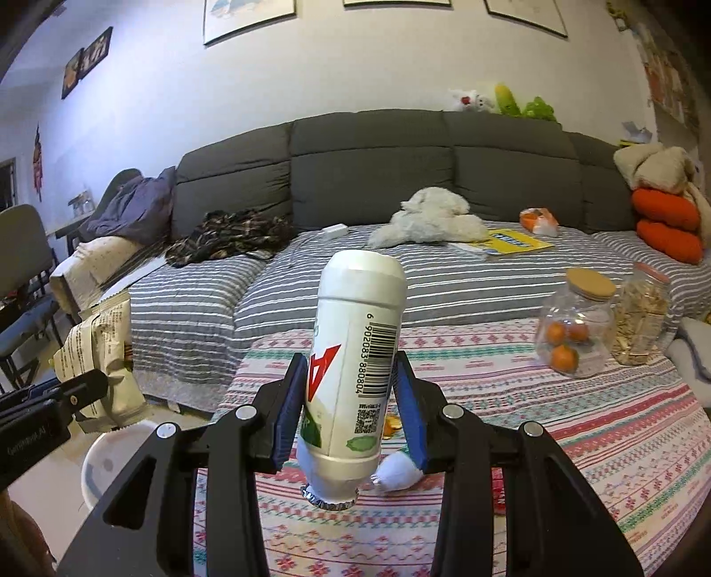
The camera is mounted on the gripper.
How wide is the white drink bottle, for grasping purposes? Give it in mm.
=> Approximately 32 mm.
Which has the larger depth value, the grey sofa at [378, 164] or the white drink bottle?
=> The farther one is the grey sofa.
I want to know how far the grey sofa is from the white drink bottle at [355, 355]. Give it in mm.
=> About 883 mm, straight-line.
